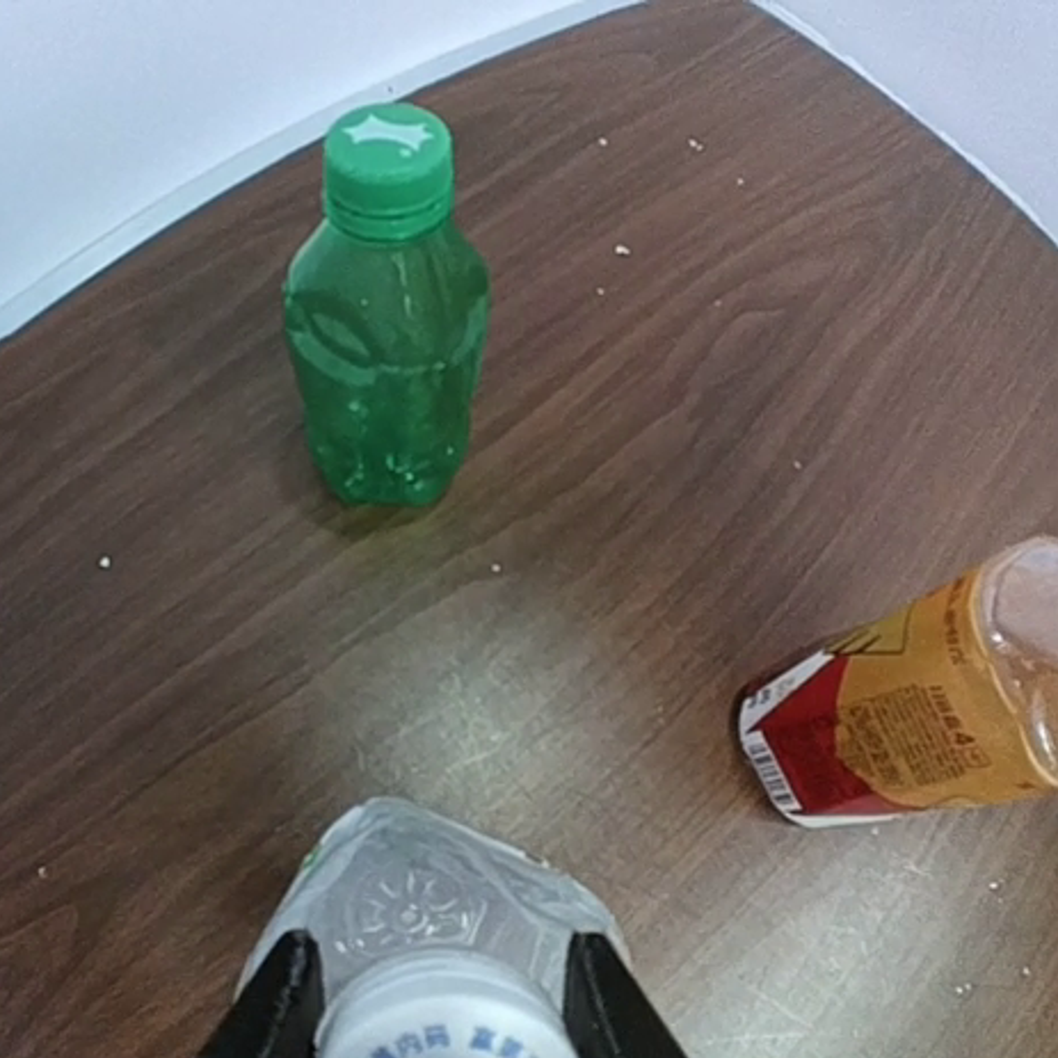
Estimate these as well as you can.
[request] how wide the green bottle is in mm?
[reply] about 58 mm
[request] How far apart are the white cap at column 430, row 1018 and the green bottle at column 385, row 302 in real space, point to point in mm?
[reply] about 165 mm
[request] How far does the green bottle lie from the point of view of this shot in mm?
[reply] about 189 mm
